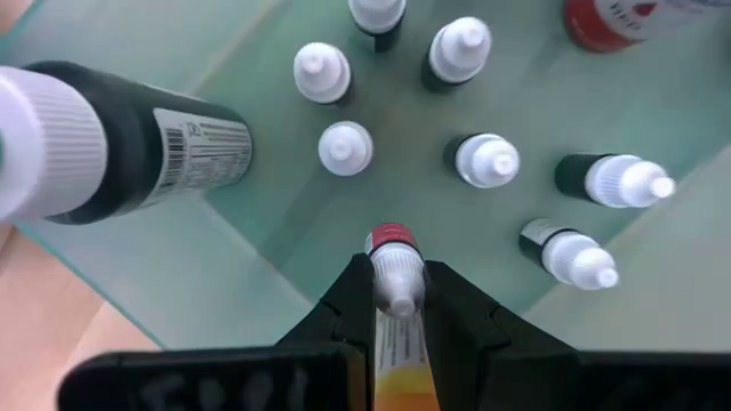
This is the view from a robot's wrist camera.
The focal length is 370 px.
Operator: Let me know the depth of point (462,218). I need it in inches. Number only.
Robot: 6.1
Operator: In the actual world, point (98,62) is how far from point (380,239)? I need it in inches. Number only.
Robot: 5.3
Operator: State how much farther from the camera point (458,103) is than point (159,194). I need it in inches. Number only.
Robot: 2.2
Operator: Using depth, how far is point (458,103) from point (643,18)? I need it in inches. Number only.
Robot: 2.4
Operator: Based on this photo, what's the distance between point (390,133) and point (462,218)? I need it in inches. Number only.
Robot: 1.8
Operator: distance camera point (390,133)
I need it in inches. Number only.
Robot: 5.9
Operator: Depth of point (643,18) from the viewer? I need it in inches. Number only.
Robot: 4.4
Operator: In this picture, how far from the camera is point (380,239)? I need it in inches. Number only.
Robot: 4.6
